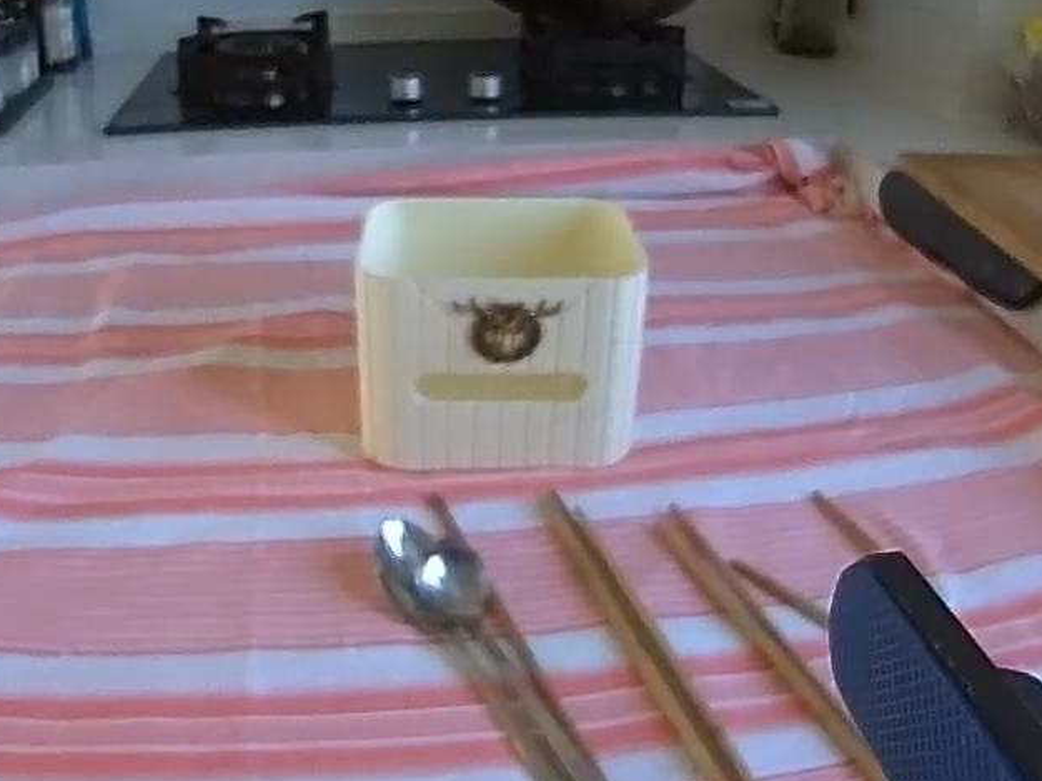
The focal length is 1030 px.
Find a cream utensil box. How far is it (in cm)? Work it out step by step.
Pixel: (500, 317)
Edges: (358, 334), (641, 334)
Apparent span = 641 - 358 = 283 px
Actual span ≈ 15.6 cm
Distance from the camera = focal length * actual span / apparent span = 1030 * 15.6 / 283 = 56.8 cm
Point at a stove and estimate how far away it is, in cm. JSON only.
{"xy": [222, 77], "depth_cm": 119.0}
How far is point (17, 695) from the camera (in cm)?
42.3
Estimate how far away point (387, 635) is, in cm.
46.9
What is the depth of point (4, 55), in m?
1.147
